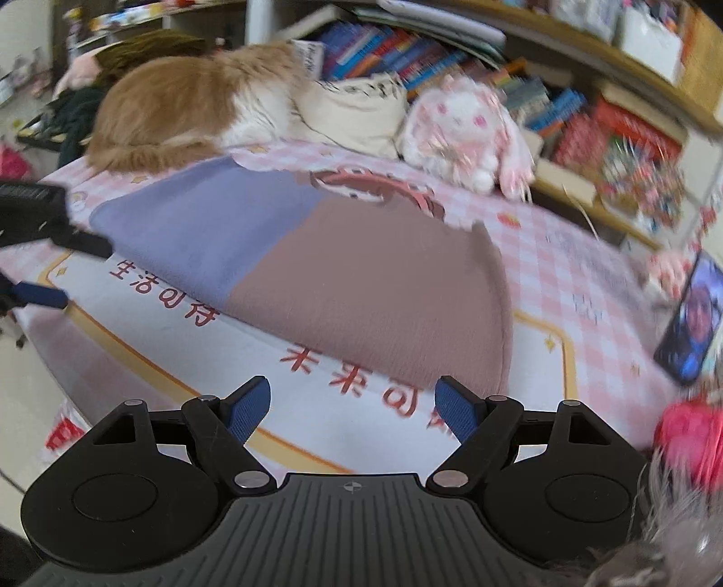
how far away is the point at 570,196 from the camera in this shot The point at 570,196 appears at a camera distance of 46.9 cm.
how far away is the point at 328,219 from the camera in this shot The point at 328,219 appears at a camera distance of 32.8 cm.
how far away is the point at 568,332 from the camera in this shot The point at 568,332 appears at a camera distance of 28.0 cm.
how far away is the point at 426,241 from the camera in this shot The point at 426,241 appears at a camera distance of 31.9 cm.
how far away is the point at 171,214 from the camera in this shot The point at 171,214 appears at a camera distance of 30.6 cm.
